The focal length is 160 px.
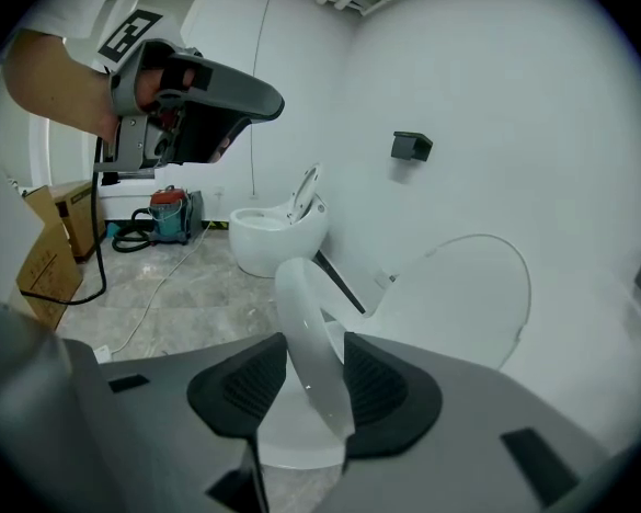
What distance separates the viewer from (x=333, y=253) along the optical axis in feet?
4.565

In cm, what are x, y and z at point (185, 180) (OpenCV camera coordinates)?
(-125.0, -70.8, 117.9)

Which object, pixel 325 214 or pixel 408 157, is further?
pixel 325 214

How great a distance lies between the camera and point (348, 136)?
3.755 ft

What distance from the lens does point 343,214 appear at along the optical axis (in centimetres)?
126.1

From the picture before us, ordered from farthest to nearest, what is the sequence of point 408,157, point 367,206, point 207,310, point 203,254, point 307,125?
point 307,125 > point 203,254 > point 367,206 > point 207,310 > point 408,157

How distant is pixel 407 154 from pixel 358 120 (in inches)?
27.00

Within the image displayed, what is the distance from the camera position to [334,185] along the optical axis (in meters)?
1.353

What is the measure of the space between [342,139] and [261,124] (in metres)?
0.742

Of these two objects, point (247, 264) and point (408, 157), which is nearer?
point (408, 157)

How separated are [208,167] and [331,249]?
1367mm

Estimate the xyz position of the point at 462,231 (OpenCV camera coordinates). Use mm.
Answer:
(581, -97, 552)

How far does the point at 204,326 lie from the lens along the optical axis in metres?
0.715

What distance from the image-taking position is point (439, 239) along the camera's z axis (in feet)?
2.106

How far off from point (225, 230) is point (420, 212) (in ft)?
5.619

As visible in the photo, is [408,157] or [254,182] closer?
[408,157]

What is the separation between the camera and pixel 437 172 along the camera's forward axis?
0.619m

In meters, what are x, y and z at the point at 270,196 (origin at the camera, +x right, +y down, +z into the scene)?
(-0.519, -0.619, 1.600)

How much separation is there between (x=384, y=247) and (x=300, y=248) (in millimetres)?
516

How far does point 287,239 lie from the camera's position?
39.11 inches

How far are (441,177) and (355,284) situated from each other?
826 millimetres

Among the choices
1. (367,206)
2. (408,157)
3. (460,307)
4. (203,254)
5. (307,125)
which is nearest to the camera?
(460,307)

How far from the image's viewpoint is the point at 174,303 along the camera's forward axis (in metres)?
0.741
